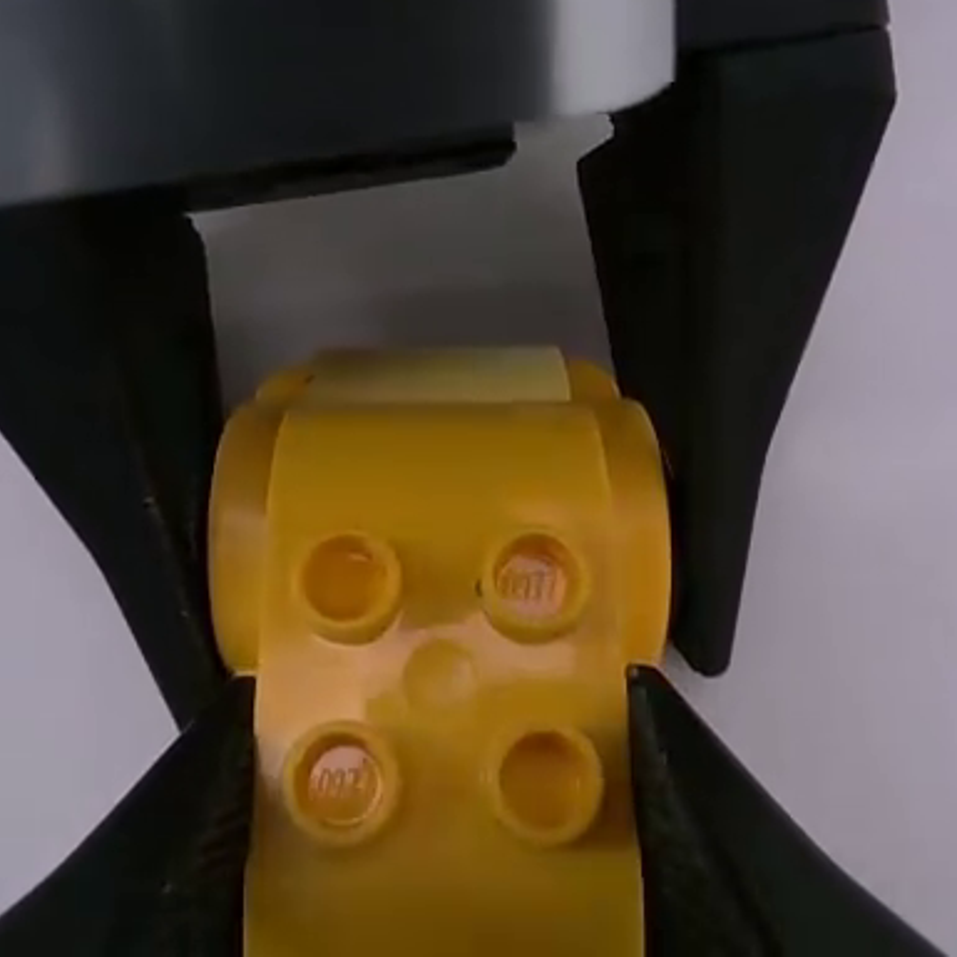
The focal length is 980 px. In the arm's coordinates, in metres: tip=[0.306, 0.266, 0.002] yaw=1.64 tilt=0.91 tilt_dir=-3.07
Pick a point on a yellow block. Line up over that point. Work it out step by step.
Yellow block: pixel (441, 535)
Where the gripper would land: (442, 729)
Error right in the picture ≈ 0.000 m
Error up in the picture ≈ 0.014 m
Picture right, in the arm's axes = (cos(yaw), sin(yaw)) = (cos(1.64), sin(1.64)) = (-0.069, 0.998)
Picture up, in the arm's axes = (-sin(yaw), cos(yaw)) = (-0.998, -0.069)
Move = error right · picture right + error up · picture up = 0.000 · (-0.069, 0.998) + 0.014 · (-0.998, -0.069) = (-0.014, -0.001) m
Target = tip + move = (0.306, 0.266) + (-0.014, -0.001) = (0.292, 0.265) m
Length of the move = √((-0.014)² + (-0.001)²) = 0.014 m
Lined up before the move (within 0.02 m)? 0.014 < 0.02, so yes
